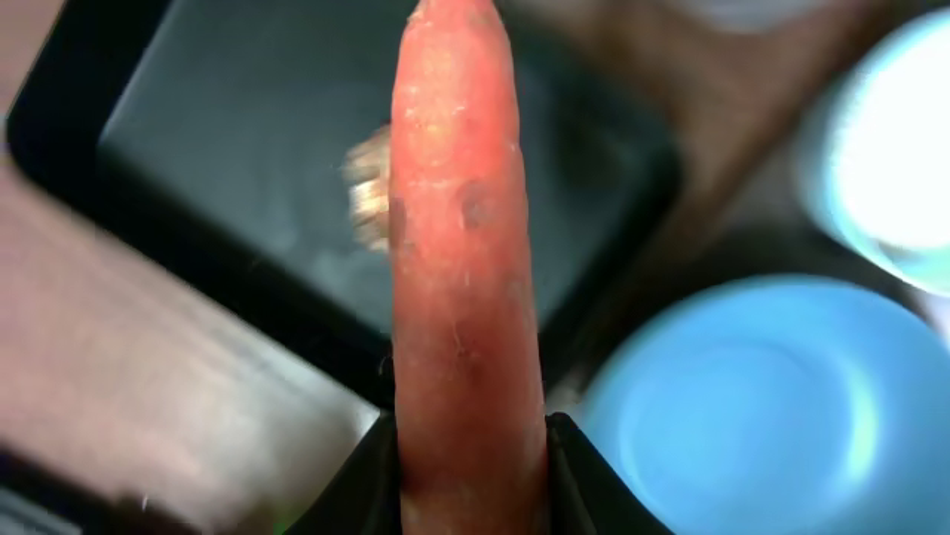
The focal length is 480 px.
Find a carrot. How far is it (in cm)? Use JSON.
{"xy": [469, 396], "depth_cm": 7.6}
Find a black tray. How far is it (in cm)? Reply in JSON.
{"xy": [199, 103], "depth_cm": 24.9}
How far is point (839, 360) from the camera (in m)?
0.26
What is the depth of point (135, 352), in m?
0.27
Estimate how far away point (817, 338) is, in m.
0.26
